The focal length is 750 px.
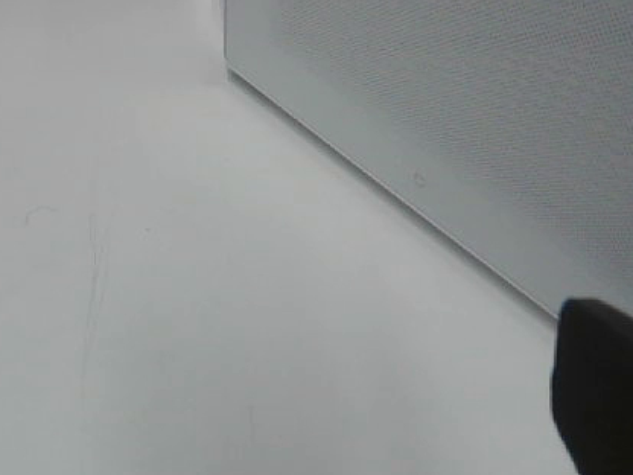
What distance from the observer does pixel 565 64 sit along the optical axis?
1.074ft

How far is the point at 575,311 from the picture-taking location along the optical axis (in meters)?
0.12

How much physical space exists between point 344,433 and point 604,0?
22.7 centimetres

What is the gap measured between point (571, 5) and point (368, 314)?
0.19 metres

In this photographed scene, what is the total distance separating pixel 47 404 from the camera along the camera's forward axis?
1.216ft

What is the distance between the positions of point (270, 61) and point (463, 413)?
246 mm

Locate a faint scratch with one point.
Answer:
[93, 291]

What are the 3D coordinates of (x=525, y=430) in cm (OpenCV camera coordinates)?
(10.3, 9.5, 39.0)

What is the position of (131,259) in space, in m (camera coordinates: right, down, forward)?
(-0.106, 0.013, 0.428)

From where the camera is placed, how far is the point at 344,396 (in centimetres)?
39.0

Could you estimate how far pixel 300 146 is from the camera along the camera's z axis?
1.626 feet

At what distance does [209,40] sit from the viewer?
0.56 m

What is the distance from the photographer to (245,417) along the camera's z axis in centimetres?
37.8

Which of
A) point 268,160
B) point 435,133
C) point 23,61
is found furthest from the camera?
point 23,61

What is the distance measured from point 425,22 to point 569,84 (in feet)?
0.26

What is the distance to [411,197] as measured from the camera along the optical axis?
46.0 cm

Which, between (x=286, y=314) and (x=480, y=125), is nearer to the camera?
(x=480, y=125)

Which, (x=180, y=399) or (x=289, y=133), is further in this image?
(x=289, y=133)
